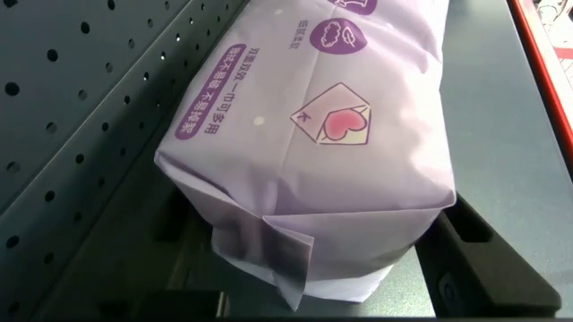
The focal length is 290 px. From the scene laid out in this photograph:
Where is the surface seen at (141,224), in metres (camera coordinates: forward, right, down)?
(0.179, -0.087, 0.036)

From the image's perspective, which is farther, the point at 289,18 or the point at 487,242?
the point at 289,18

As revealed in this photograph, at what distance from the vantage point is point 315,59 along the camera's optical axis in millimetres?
99

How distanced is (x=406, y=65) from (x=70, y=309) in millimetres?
193

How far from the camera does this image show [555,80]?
0.738 feet

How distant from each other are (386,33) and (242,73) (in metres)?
0.055

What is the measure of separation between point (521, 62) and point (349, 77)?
23.5cm

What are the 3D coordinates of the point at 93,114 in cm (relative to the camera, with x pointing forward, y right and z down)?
(16.4, -10.6, -2.8)

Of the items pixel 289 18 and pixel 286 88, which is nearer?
pixel 286 88

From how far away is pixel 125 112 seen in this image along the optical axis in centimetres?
18.5

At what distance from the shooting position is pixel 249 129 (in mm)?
84

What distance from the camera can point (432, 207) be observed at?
74 millimetres

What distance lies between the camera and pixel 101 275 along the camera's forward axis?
16.2cm

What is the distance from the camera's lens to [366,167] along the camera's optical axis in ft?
0.247

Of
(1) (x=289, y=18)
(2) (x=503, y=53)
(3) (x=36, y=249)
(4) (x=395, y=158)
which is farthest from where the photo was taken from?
(2) (x=503, y=53)

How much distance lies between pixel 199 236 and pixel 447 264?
0.232 feet

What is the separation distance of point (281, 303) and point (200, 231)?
0.258ft

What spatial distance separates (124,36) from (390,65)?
15.8cm

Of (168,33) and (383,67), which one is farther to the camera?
(168,33)

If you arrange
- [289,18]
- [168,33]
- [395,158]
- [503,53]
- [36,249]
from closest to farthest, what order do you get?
[395,158] < [289,18] < [36,249] < [168,33] < [503,53]

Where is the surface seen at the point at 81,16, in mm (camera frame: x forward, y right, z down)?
(149, -102, -75)

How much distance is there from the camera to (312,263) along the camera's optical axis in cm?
9.3

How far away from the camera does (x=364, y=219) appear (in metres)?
0.075
